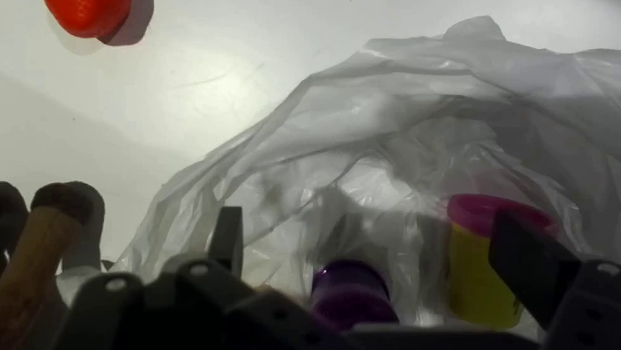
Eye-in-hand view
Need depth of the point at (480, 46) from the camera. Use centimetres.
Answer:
19.6cm
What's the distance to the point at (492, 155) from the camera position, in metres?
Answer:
0.253m
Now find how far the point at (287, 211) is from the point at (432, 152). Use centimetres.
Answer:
8.4cm
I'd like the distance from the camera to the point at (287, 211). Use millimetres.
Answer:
250mm
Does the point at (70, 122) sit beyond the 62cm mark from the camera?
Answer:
no
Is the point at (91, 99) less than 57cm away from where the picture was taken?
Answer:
yes
